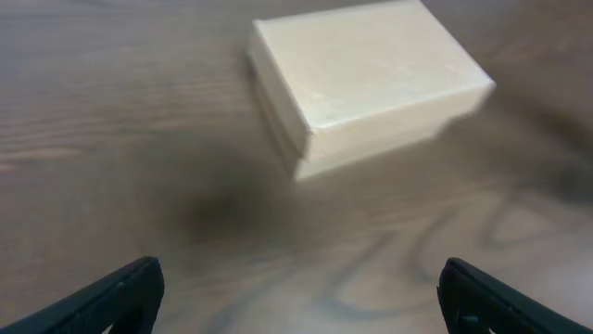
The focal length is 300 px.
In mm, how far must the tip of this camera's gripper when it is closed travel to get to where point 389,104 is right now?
196

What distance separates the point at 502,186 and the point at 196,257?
355 millimetres

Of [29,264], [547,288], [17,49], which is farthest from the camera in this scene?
[17,49]

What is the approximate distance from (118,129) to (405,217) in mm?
326

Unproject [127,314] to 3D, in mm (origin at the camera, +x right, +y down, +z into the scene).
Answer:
(-46, 40, 81)

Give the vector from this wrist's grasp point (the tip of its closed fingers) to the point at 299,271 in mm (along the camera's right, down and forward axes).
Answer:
(2, 64, 190)

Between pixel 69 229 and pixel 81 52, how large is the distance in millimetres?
225

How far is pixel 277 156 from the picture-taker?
0.337 meters

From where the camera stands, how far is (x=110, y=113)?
33.3cm

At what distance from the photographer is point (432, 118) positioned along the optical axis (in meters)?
0.293

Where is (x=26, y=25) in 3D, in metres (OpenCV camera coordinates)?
(-0.339, -0.177, 0.372)

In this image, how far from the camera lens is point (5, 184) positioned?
0.284 metres

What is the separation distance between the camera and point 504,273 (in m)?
0.311

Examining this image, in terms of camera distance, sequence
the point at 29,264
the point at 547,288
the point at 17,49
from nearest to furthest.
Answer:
the point at 29,264
the point at 547,288
the point at 17,49

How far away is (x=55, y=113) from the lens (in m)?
0.323

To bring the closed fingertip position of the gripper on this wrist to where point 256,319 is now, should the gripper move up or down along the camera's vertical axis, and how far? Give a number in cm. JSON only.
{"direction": "down", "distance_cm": 9.9}

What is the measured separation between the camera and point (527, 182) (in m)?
0.368

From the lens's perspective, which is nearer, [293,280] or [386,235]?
[293,280]

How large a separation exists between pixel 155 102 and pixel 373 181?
267 mm

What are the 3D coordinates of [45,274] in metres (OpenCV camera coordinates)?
(-0.217, 0.091, 0.255)

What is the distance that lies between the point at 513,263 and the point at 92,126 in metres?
0.476

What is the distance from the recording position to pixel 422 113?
277mm

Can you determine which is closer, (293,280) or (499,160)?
(293,280)

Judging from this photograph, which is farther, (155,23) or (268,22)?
(155,23)

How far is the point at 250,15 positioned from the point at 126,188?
29.6cm

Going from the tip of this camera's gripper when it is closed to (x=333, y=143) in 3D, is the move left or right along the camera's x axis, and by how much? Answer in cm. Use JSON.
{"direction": "right", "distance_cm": 3.0}

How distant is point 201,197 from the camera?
0.304 m
